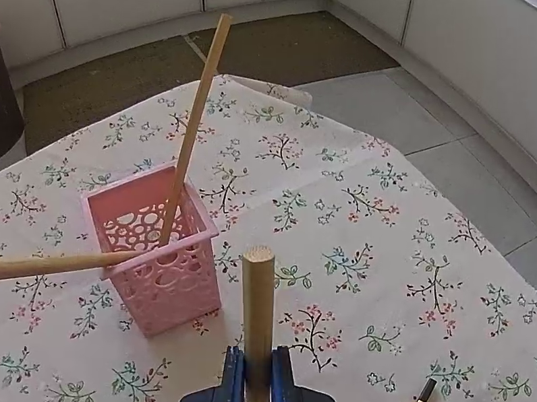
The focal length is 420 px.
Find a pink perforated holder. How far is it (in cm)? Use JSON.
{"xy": [168, 284], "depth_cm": 27.7}
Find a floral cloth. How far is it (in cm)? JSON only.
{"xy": [7, 376], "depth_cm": 29.5}
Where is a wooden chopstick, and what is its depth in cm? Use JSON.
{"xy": [224, 20], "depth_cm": 23.2}
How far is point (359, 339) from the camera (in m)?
0.32
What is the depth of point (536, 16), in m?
0.55
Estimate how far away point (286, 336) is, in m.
0.32
